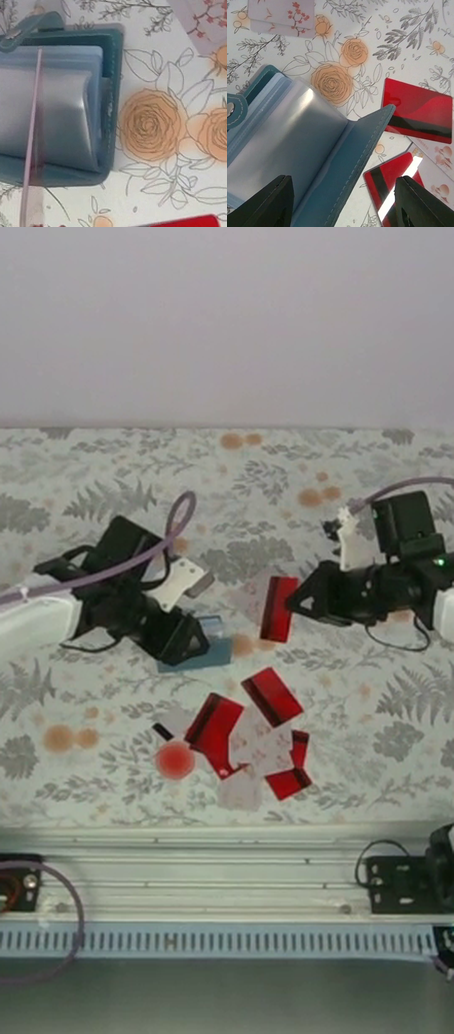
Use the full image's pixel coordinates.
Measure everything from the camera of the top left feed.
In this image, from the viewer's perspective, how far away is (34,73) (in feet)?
0.866

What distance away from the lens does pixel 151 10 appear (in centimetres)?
24.9

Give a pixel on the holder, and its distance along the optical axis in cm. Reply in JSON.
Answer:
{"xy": [50, 105], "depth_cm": 25.2}

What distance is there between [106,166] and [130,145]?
0.70 inches

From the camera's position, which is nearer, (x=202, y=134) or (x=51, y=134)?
(x=202, y=134)

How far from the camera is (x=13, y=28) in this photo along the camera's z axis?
0.986 ft

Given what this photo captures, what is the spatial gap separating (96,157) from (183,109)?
0.054m

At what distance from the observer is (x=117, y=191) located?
25.7cm

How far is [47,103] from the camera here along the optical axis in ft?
0.829

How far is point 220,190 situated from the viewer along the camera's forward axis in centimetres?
22.9

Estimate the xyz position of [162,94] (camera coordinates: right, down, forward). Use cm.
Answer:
(2.5, -1.0, 24.5)

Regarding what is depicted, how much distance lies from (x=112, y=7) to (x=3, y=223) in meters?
0.163

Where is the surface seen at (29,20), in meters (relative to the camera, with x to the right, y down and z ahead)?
(-0.054, -0.059, 0.277)

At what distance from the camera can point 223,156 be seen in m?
0.229

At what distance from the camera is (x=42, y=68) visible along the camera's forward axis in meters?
0.253

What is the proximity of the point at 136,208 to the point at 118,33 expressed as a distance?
0.098 m
